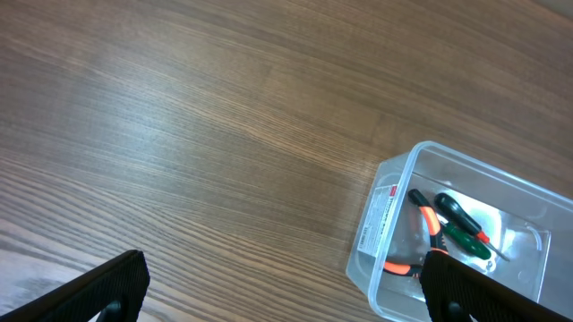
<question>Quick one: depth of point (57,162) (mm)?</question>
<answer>333 millimetres</answer>
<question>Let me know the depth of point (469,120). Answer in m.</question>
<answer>0.430 metres</answer>
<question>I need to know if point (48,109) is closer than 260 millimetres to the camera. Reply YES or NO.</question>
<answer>NO</answer>
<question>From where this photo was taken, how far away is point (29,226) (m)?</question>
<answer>0.321 metres</answer>
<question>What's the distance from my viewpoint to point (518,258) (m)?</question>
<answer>0.417 metres</answer>
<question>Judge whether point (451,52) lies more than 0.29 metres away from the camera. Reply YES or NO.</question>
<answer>YES</answer>
